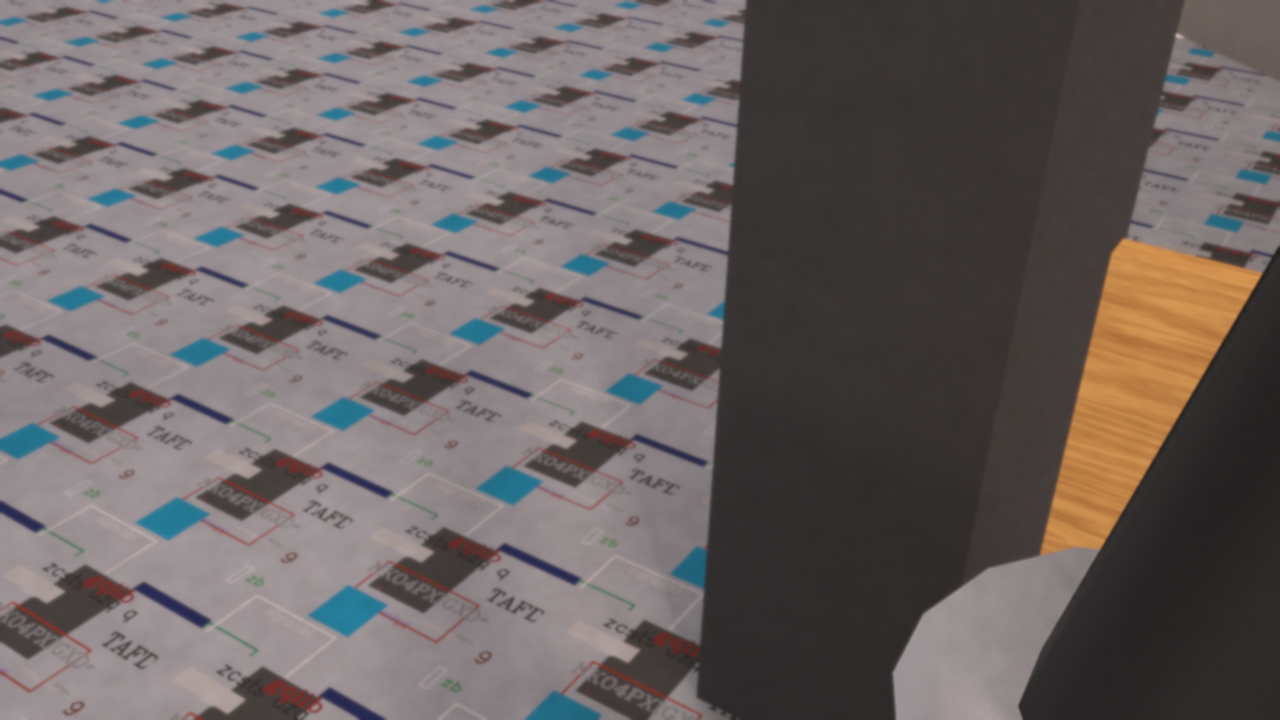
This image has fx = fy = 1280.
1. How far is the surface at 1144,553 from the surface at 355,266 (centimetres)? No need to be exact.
247
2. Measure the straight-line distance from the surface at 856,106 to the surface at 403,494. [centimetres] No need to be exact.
107
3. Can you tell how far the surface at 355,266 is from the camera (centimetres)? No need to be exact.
261
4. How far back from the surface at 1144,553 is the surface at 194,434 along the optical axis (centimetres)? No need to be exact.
183
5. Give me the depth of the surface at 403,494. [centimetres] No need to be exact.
195
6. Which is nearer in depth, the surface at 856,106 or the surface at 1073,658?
surface at 1073,658
